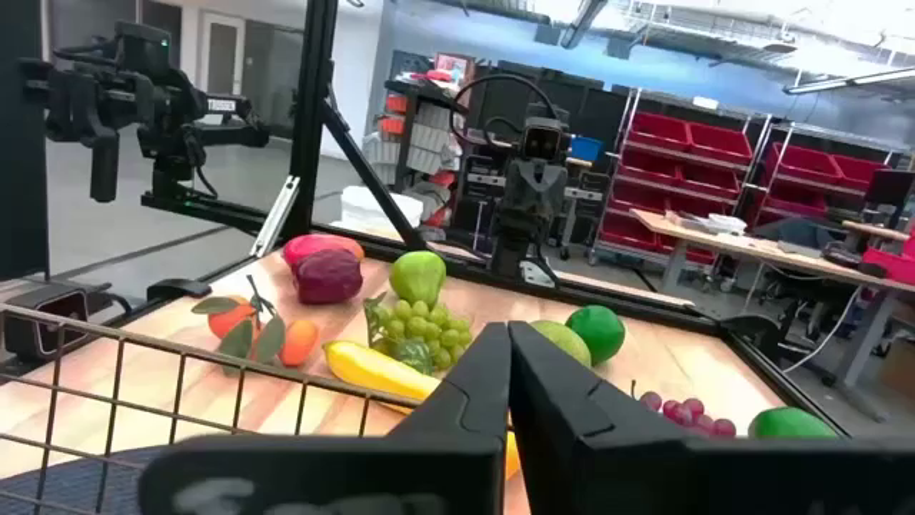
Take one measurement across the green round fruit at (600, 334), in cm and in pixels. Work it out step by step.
True span ≈ 6.6 cm
Edges: (584, 307), (614, 356)
Apparent span = √((614 − 584)² + (356 − 307)²) = 57 px
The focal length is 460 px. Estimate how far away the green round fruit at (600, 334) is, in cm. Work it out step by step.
Depth = focal length × true span / apparent span = 460 × 6.6 / 57 = 53.3 cm
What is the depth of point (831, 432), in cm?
38.5
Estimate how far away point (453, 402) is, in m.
0.067
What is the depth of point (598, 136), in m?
4.401
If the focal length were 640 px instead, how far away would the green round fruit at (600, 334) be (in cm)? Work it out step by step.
Depth = focal length × true span / apparent span = 640 × 6.6 / 57 = 74.1 cm
